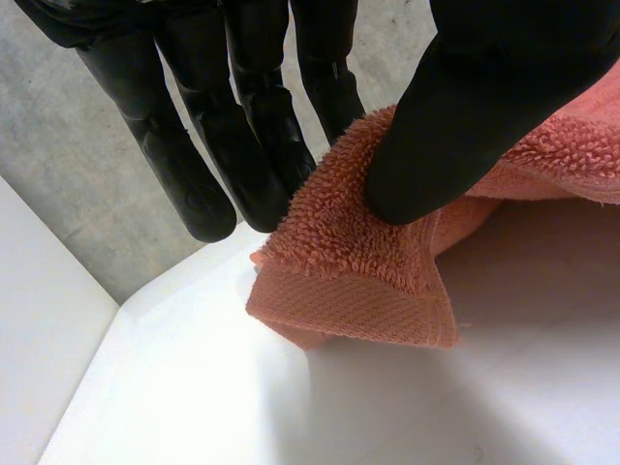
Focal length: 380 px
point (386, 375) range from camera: 197 millimeters
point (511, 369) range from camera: 162 millimeters
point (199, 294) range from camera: 469 millimeters
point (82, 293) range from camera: 571 millimeters
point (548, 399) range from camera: 143 millimeters
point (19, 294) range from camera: 449 millimeters
